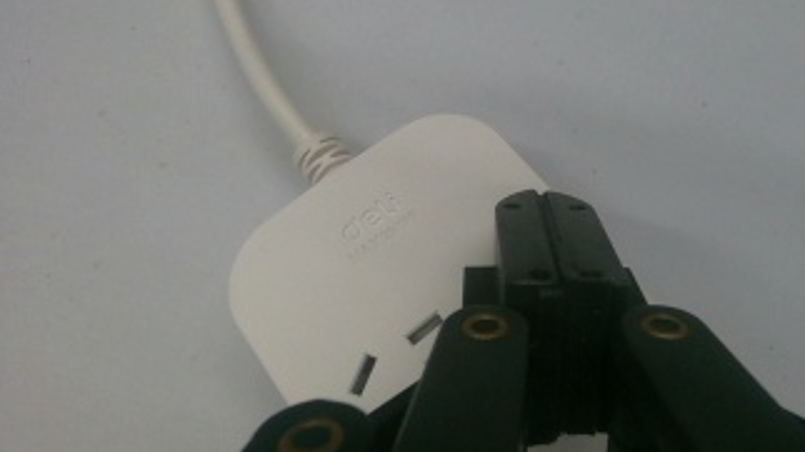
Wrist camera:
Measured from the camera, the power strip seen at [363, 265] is 11.3 centimetres away.
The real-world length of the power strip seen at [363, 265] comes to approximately 6.9 centimetres.
